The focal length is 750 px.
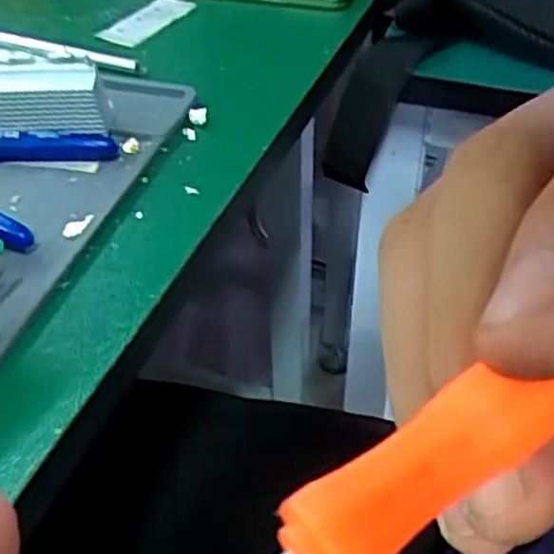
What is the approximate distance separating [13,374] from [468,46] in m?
0.34

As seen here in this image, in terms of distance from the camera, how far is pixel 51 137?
0.35m

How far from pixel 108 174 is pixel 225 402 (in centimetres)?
20.9

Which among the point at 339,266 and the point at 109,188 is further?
the point at 339,266

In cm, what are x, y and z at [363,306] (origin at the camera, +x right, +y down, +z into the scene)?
(7.1, 2.4, 61.3)

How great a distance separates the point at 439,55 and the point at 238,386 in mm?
678

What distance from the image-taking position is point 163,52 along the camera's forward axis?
482 mm

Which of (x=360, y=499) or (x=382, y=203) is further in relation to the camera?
(x=382, y=203)

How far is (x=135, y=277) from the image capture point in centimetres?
29.8

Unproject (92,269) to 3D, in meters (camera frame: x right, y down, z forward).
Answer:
(-0.072, -0.003, 0.302)

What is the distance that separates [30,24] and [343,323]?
0.77 meters

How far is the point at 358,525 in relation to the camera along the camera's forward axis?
71 mm

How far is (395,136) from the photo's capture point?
504mm

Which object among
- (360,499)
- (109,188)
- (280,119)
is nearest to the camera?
(360,499)

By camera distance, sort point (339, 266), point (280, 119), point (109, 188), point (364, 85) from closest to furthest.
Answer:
point (109, 188)
point (364, 85)
point (280, 119)
point (339, 266)

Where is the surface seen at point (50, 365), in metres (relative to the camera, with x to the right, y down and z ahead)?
(-0.078, 0.031, 0.265)

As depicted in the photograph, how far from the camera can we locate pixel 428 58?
45.3 cm

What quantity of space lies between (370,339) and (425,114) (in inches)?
8.25

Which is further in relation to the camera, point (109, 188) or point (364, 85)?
point (364, 85)

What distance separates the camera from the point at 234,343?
1.01 m

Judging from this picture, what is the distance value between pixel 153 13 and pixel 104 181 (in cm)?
19.7

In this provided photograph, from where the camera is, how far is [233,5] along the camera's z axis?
1.667 feet

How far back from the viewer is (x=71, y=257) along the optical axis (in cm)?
30.3
